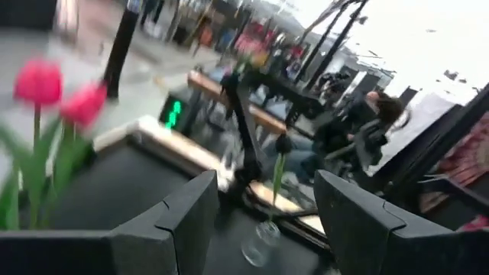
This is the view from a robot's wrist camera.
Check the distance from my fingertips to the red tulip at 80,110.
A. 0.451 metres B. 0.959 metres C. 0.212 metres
C
